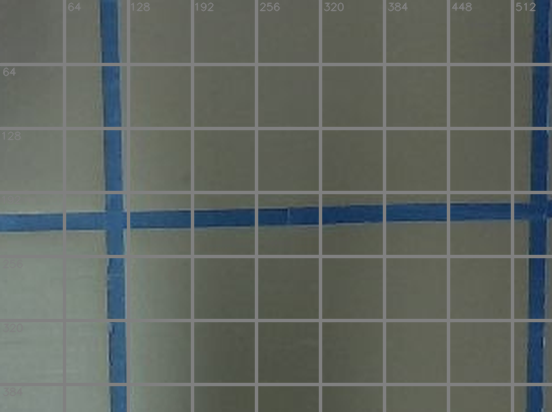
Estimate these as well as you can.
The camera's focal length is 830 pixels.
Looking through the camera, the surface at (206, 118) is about 46.4 centimetres away.
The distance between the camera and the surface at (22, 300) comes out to 45.8 centimetres.
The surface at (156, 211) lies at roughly 46.3 centimetres from the camera.
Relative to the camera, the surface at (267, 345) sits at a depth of 47.3 centimetres.
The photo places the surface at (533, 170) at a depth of 48.3 centimetres.
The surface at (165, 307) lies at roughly 46.6 centimetres from the camera.
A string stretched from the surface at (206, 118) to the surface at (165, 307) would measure 11.0 centimetres.
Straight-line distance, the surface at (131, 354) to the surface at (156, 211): 8.3 centimetres.
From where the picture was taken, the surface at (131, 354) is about 46.5 centimetres away.
